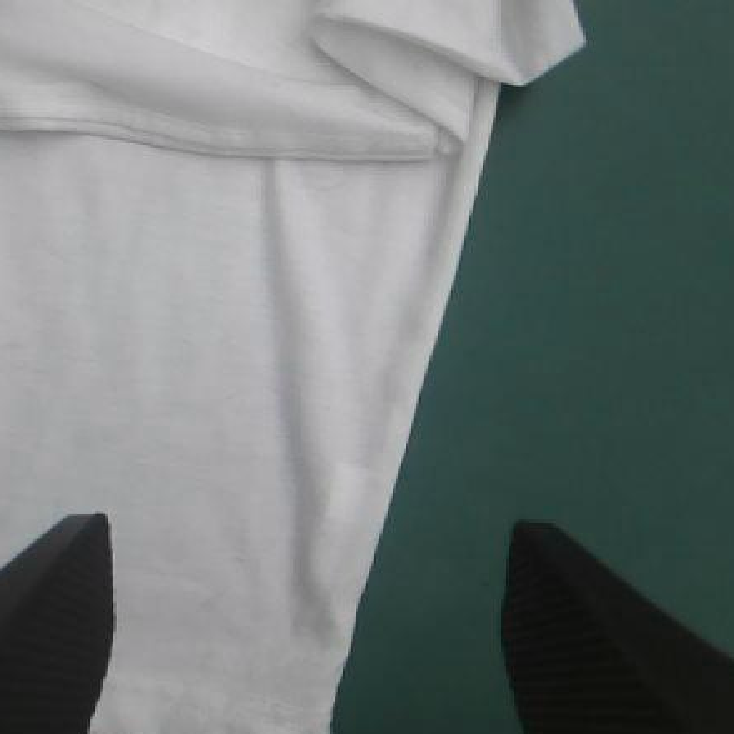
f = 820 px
How far should you strafe to line up with the T-shirt seen at <115, 257>?
The left/right displacement of the T-shirt seen at <115, 257> relative to the tool tip is 6.6 centimetres left.

find the forward offset of the T-shirt seen at <115, 257> from the fingertips along the tool axis
Counting only the direction the gripper points, the T-shirt seen at <115, 257> is ahead of the jaw tips by 17.5 centimetres.

If I want the jaws centered on the T-shirt seen at <115, 257> vertically in the wrist view, how far up or down do I go?
On the wrist cam picture, the T-shirt seen at <115, 257> is away from where the fingers aim, vertically, by 0.6 centimetres up.

